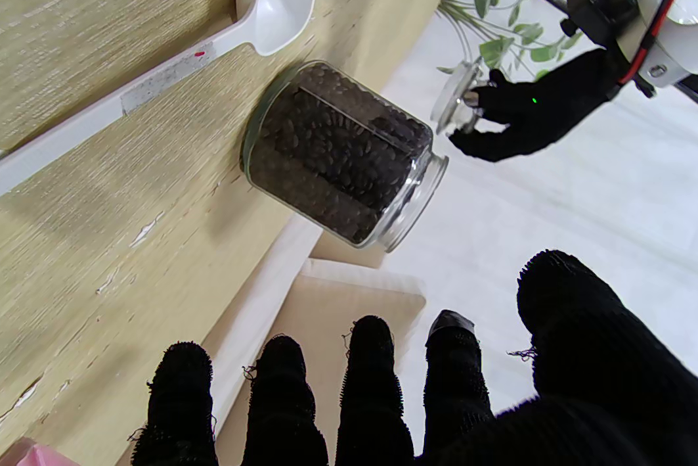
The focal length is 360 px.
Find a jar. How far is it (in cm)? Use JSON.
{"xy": [343, 154], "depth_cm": 25.2}
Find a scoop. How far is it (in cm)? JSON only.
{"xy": [146, 91], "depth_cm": 13.6}
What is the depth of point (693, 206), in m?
0.832
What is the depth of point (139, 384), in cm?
35.9
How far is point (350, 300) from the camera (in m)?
0.593
